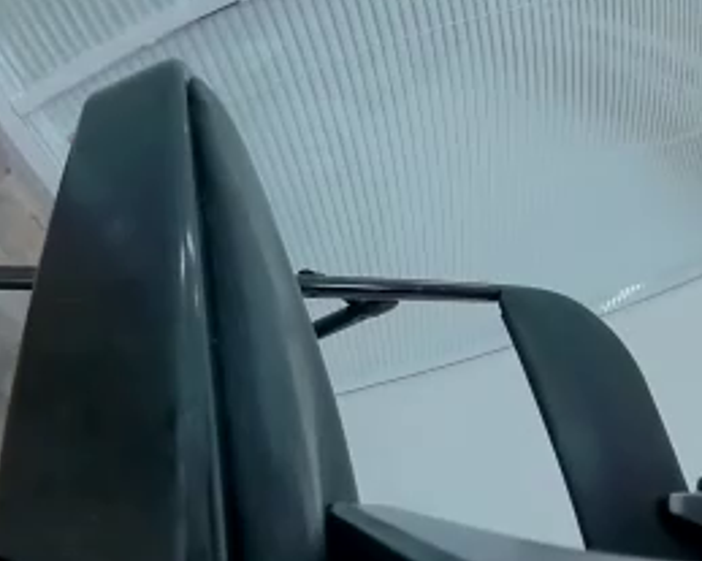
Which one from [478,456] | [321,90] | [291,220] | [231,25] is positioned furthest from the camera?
[478,456]

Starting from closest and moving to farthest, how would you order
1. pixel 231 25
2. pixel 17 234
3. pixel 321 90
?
pixel 17 234 → pixel 231 25 → pixel 321 90

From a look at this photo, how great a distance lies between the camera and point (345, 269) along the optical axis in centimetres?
98.1

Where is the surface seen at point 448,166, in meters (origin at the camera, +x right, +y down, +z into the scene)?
(0.206, -0.232, 0.885)

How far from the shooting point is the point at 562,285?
125.4cm

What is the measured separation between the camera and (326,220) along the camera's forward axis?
34.64 inches

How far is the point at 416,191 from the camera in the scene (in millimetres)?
901

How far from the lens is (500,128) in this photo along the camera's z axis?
86.4 cm

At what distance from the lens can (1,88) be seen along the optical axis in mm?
478

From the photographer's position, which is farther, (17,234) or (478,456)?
(478,456)

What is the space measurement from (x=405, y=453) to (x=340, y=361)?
35.0 centimetres

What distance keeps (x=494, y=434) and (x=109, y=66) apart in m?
1.341

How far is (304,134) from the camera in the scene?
2.456ft

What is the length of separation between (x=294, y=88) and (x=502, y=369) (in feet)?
3.462

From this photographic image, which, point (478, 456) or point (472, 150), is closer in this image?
point (472, 150)

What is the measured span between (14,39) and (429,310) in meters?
1.109

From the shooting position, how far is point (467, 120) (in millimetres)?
833

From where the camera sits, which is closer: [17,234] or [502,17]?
[17,234]

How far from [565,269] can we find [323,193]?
769mm

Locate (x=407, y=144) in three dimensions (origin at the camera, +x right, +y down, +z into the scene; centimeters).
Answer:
(11.8, -26.1, 82.7)

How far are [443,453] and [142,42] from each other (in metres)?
1.271

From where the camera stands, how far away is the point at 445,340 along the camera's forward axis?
1.264 metres

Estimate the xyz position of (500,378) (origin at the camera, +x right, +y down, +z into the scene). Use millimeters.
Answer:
(475, 293, 1328)
